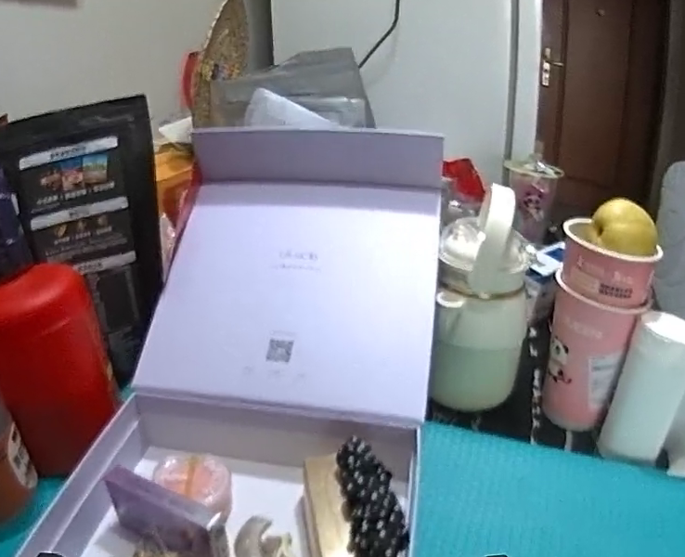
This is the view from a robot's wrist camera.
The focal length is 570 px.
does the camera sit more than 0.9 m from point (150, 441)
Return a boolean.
False

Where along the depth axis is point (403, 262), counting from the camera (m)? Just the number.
0.46

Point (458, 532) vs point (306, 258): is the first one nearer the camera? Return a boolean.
True

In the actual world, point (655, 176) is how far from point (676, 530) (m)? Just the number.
3.62

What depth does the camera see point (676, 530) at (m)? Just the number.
0.35

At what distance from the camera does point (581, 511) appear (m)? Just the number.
0.38

